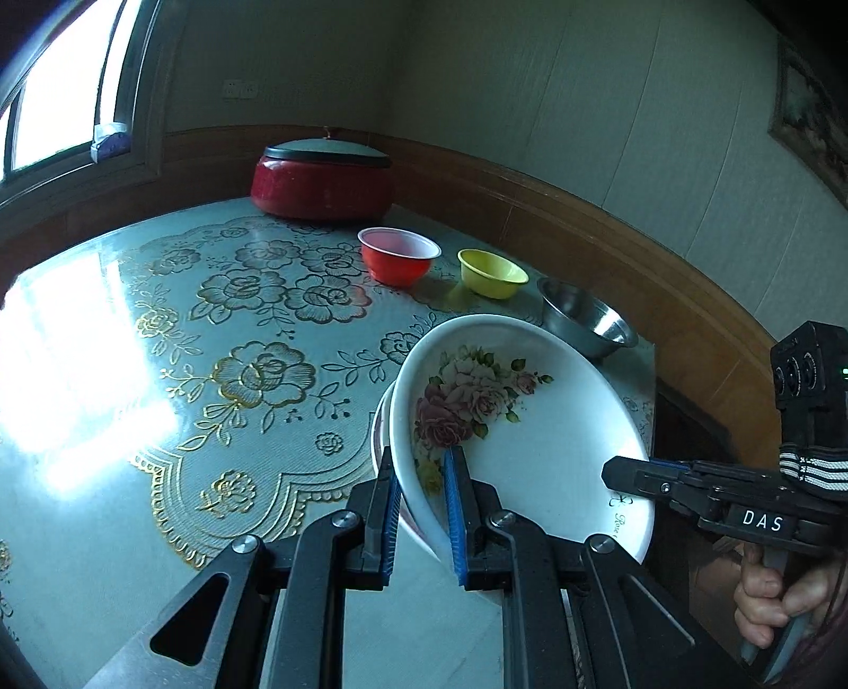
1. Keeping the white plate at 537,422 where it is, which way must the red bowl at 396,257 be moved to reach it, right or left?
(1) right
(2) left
1
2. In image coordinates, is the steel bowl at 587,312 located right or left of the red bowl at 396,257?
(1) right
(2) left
1
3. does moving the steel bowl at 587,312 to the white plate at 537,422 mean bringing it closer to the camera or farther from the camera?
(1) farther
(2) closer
2
